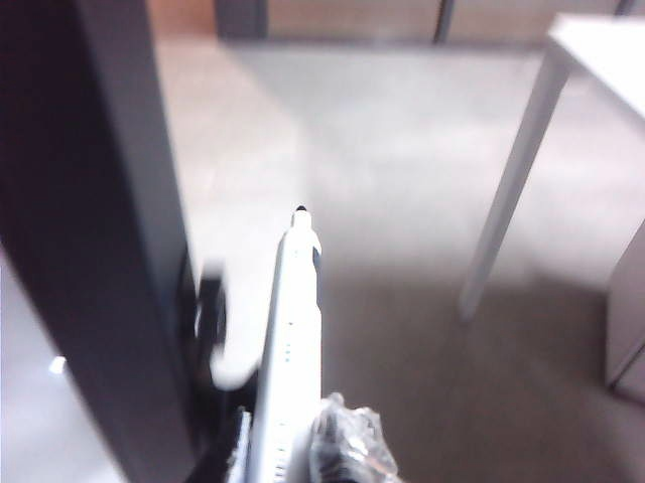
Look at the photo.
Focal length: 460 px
**Which of the spot at pixel (232, 29) and the spot at pixel (175, 405) is at the front, depth-wise?**
spot at pixel (175, 405)

**Guess how far the spot at pixel (461, 124) is from the lens. I need it in m. No need to be exact.**
2.2

**Seen from the camera, which is farther off, the spot at pixel (206, 228) or the marker pen at (286, 341)?**
spot at pixel (206, 228)

**how far away is the marker pen at (286, 341) from the spot at pixel (404, 348)
I need it in m. No need to be exact.**
1.2

